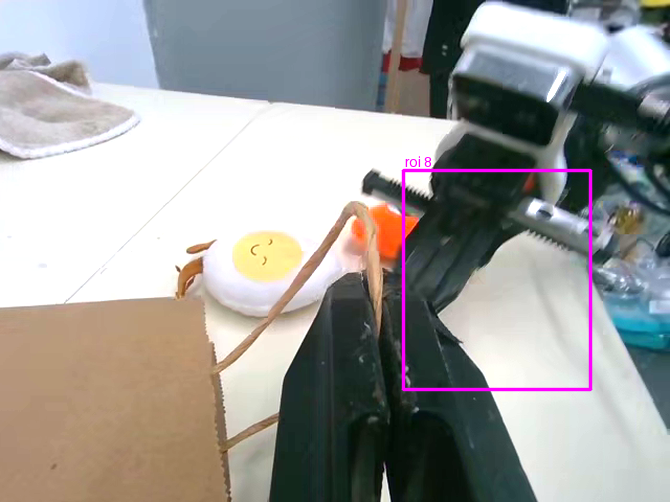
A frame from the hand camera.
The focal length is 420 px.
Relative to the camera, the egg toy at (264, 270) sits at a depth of 10.7 inches.
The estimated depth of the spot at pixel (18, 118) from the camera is 20.5 inches.
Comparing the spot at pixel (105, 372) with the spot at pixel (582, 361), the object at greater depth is the spot at pixel (582, 361).
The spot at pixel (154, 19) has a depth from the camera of 37.0 inches.
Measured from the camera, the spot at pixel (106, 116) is 23.3 inches away.
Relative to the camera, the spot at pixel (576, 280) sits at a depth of 13.7 inches.
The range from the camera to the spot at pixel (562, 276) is 13.8 inches.
